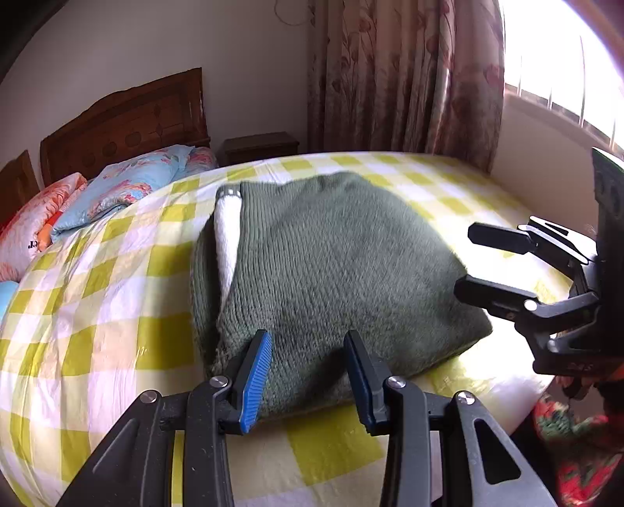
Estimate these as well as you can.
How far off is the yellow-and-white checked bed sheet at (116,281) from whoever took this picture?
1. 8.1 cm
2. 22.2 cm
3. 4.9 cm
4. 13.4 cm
2. 22.2 cm
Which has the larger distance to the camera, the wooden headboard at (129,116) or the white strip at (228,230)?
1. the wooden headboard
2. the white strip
1. the wooden headboard
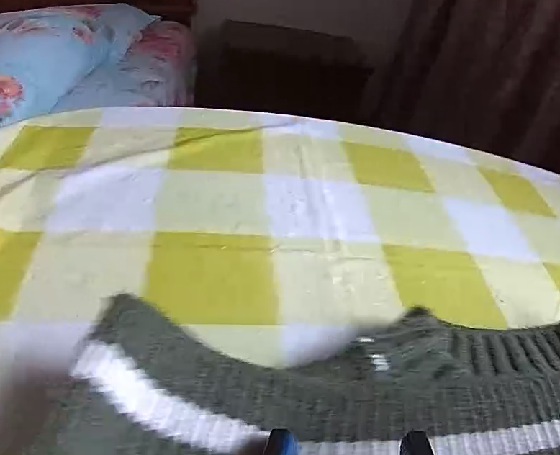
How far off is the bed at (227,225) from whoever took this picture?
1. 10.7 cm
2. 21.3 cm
2. 21.3 cm
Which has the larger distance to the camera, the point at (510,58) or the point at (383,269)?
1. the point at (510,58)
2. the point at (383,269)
1. the point at (510,58)
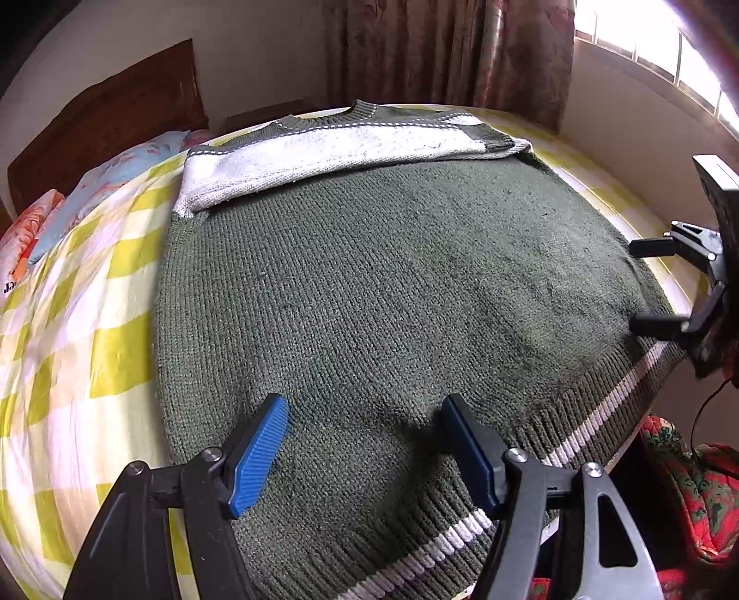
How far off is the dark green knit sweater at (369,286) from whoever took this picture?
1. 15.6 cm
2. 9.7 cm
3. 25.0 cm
1. 15.6 cm
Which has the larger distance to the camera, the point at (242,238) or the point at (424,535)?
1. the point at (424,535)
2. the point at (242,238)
2. the point at (242,238)
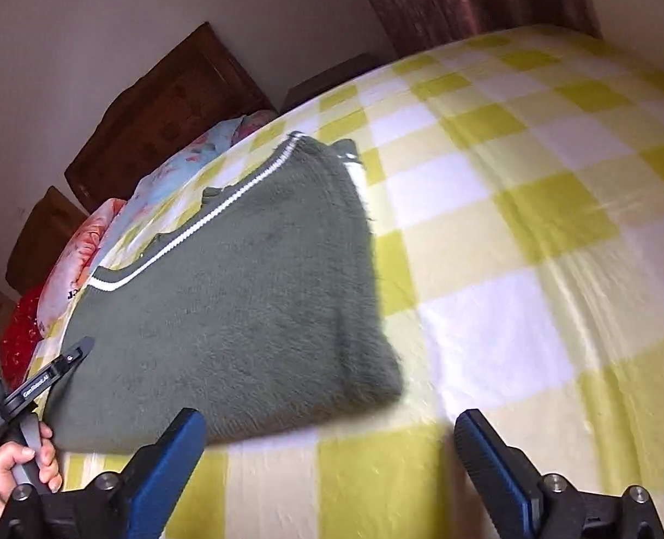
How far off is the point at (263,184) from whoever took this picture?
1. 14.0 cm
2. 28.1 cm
2. 28.1 cm
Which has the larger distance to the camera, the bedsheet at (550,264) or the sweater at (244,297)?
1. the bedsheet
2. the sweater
2. the sweater
